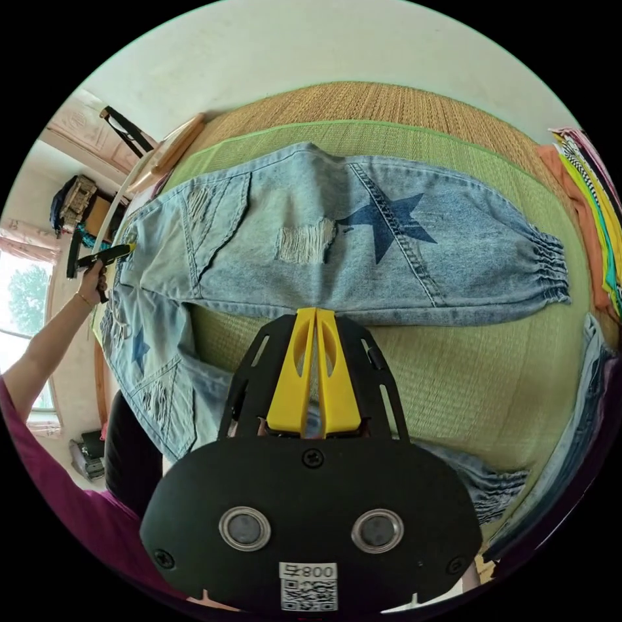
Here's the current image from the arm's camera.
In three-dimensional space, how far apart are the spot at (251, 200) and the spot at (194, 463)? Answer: Around 30.5 centimeters.
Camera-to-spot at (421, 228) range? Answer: Around 16.9 centimeters.
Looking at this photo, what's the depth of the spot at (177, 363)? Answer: Around 23.0 centimeters.
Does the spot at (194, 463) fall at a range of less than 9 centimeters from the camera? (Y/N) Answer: Y.
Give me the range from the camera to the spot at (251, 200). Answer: Around 24.7 centimeters.
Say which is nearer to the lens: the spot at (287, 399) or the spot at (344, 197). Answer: The spot at (287, 399).
